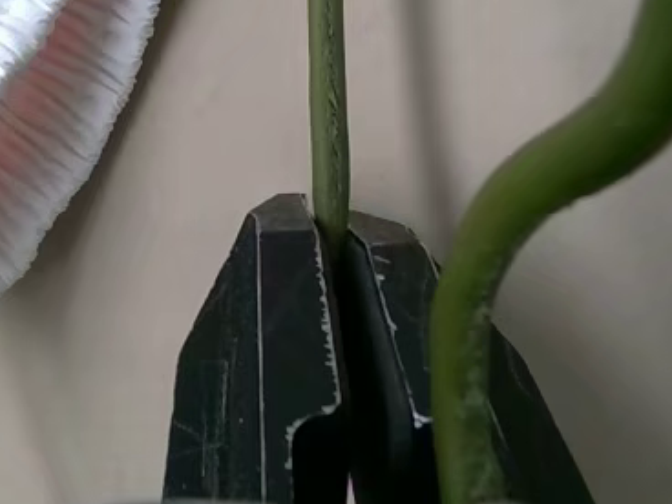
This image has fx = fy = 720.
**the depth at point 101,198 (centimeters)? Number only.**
11.7

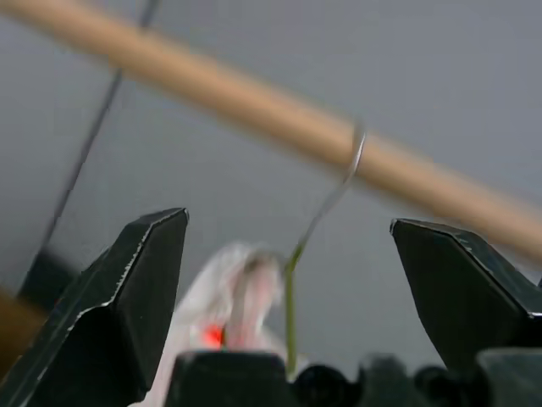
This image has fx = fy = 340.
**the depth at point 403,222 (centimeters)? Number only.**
10.1

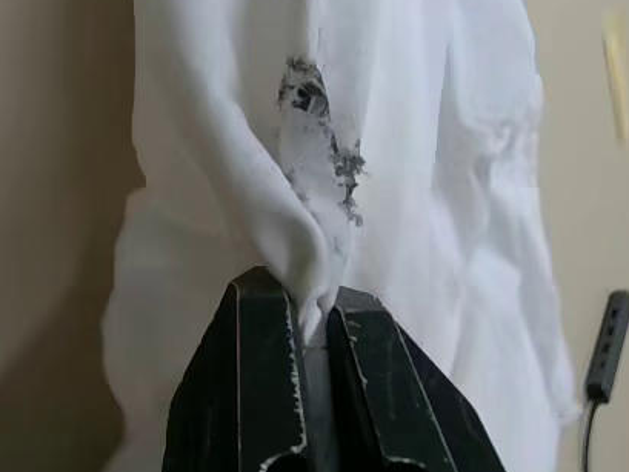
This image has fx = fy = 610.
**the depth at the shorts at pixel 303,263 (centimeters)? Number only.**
7.9

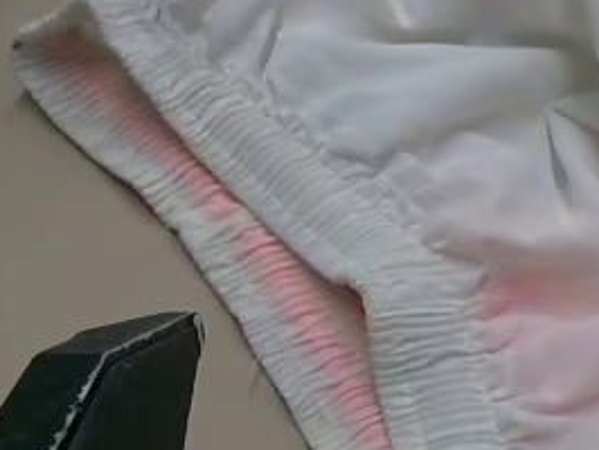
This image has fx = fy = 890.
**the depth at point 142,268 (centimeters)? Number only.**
23.5

